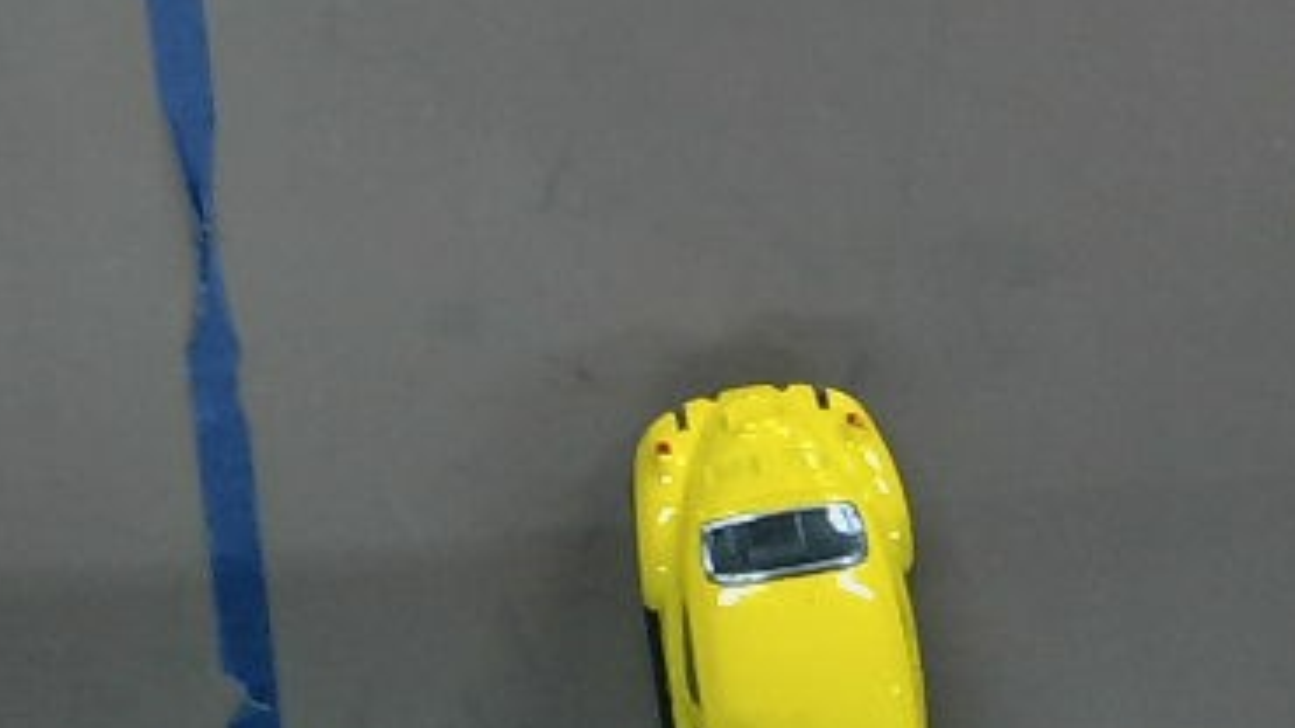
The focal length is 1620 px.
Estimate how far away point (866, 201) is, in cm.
28.8
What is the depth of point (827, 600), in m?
0.26
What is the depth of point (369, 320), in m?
0.29
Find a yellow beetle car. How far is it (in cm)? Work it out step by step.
Location: (771, 509)
Endpoints: (661, 702), (918, 668)
Span in pixels = √((918 - 661)² + (702 - 668)²) = 259 px
Actual span ≈ 4.3 cm
Depth = focal length × actual span / span in pixels = 1620 × 4.3 / 259 = 26.9 cm
